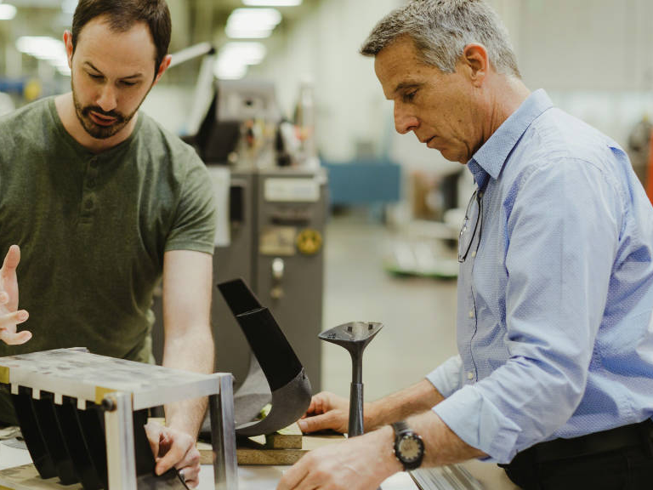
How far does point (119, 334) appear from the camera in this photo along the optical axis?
1612mm

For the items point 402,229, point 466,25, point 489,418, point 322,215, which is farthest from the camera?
point 402,229

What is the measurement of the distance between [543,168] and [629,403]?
0.36 meters

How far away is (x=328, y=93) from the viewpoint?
44.6ft

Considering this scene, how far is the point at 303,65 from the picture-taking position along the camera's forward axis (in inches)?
581

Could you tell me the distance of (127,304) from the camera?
161 centimetres

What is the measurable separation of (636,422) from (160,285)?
8.03 feet

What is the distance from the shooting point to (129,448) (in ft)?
2.83

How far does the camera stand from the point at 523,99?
120cm

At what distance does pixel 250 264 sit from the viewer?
351 centimetres

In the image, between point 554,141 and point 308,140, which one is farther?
point 308,140

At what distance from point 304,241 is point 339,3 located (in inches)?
398

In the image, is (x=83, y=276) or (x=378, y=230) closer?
(x=83, y=276)

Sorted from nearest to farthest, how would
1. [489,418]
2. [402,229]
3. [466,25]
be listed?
1. [489,418]
2. [466,25]
3. [402,229]

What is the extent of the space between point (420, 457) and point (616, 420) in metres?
0.32

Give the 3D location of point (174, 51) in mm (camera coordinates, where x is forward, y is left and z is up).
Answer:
(14410, 2940, 3747)

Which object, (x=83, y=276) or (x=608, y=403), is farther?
(x=83, y=276)

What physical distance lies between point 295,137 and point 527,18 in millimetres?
8760

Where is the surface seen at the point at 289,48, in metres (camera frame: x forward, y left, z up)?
(15.59, 0.77, 4.10)

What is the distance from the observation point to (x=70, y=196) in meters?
1.54

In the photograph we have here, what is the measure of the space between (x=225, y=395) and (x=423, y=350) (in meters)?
4.50

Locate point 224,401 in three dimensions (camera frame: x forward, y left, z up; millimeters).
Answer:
(994, 137, -209)

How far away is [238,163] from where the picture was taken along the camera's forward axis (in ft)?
12.2
